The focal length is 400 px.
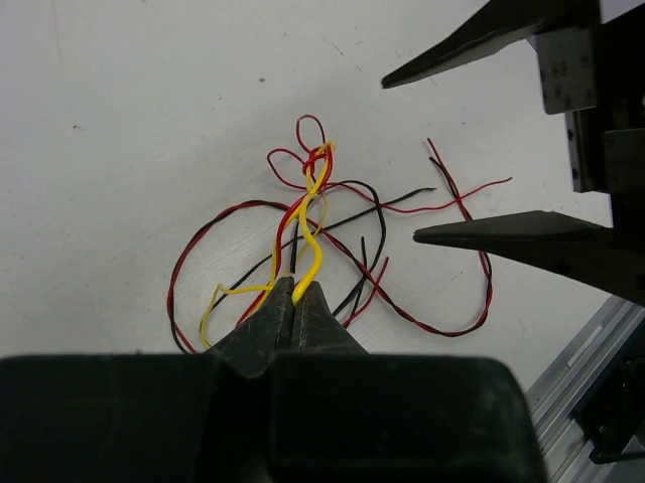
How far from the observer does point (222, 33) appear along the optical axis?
18.43 inches

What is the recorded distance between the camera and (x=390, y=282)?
1.472ft

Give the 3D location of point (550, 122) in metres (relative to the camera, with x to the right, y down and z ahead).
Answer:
(0.337, -0.176, 0.560)

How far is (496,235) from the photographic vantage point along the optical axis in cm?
18.5

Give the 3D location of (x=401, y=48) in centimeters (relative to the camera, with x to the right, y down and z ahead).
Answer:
(11.6, -26.3, 52.6)

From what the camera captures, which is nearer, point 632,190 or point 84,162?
point 632,190

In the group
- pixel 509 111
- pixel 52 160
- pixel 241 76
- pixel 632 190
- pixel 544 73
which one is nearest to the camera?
pixel 632 190

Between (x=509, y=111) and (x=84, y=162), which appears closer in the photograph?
(x=84, y=162)

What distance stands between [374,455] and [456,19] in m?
0.660

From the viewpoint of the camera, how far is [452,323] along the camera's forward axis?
0.456 m

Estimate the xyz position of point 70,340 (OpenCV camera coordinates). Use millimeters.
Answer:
(-226, 88, 362)

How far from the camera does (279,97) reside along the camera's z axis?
46.7 cm

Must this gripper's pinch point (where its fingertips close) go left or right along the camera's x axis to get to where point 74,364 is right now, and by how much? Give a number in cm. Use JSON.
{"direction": "left", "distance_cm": 1.6}

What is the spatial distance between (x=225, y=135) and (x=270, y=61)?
0.114 metres

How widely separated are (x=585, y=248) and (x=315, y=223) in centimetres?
30.3

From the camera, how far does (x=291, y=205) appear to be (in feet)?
1.446

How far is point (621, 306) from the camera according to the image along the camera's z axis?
521mm

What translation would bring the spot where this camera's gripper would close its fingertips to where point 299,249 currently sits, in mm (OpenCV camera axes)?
(-11, -13, 283)

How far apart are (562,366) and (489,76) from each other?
1.302 ft

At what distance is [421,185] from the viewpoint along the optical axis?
1.596 ft

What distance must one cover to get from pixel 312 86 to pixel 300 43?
6.0cm

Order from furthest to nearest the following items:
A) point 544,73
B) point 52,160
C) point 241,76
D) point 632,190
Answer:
point 241,76 > point 52,160 > point 544,73 > point 632,190

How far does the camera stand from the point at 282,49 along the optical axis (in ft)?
1.584

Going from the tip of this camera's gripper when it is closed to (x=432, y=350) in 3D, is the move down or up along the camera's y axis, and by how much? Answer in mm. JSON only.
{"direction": "down", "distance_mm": 102}

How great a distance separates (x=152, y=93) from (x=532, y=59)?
1.745 feet

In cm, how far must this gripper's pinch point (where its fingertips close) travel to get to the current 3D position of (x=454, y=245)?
9.5

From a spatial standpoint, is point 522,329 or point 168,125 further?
point 522,329
